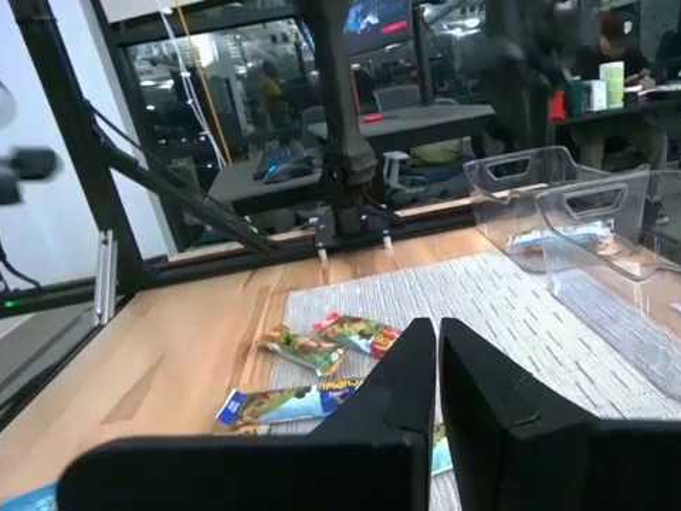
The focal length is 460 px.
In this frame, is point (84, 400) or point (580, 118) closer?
point (84, 400)

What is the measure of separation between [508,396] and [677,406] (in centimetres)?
33.4

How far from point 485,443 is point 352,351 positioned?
0.41 m

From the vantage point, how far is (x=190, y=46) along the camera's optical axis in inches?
151.16

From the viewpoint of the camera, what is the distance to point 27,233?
353.8 cm

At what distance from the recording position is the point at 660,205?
1.713 feet

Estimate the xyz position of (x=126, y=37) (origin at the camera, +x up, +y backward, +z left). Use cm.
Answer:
(171.8, -378.2, 166.9)

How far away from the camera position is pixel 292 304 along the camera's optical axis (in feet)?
2.03

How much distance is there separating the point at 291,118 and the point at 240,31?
77.8 centimetres

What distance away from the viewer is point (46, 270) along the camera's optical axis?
364.6cm

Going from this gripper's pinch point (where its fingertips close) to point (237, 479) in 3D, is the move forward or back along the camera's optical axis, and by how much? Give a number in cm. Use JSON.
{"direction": "back", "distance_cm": 7.2}

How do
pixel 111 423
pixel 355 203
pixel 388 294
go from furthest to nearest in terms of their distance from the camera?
pixel 355 203 → pixel 388 294 → pixel 111 423

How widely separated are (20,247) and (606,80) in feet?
13.07

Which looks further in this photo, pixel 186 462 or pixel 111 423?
pixel 111 423

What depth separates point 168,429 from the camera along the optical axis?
0.42 meters

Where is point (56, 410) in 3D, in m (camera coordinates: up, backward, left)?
(-0.158, -0.494, 0.287)

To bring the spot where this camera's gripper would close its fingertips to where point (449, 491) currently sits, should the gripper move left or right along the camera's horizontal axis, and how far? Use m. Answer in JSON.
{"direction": "right", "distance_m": 0.048}

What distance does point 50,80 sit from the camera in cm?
68.5

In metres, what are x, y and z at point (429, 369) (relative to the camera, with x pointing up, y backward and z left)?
(-0.019, -0.075, -0.015)

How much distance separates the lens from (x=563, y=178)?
695mm

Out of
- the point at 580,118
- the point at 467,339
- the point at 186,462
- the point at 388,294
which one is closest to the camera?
the point at 186,462

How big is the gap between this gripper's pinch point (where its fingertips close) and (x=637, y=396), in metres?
0.30

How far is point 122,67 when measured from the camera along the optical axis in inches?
150.37

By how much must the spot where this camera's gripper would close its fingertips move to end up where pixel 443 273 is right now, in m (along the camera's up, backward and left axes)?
(-0.005, -0.497, -0.117)

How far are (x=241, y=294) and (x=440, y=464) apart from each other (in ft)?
1.49

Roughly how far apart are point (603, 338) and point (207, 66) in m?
4.10

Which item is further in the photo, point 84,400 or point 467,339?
point 84,400
